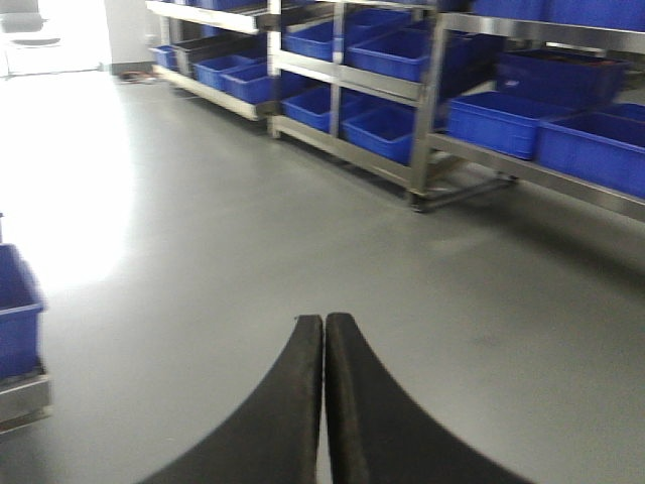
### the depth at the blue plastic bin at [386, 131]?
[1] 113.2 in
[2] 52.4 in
[1] 113.2 in

